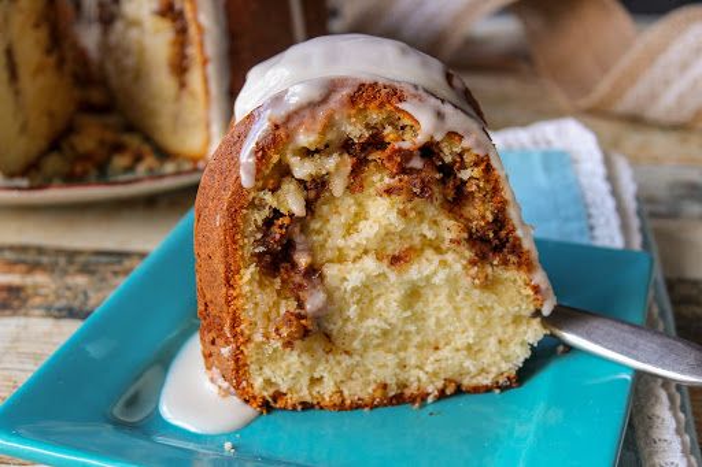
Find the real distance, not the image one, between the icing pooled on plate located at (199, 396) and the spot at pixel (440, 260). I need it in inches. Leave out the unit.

2.7

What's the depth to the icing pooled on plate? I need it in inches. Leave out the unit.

14.3

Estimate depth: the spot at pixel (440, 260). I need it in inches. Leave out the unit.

14.1

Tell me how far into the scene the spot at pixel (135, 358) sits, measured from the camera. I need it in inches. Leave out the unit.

14.6

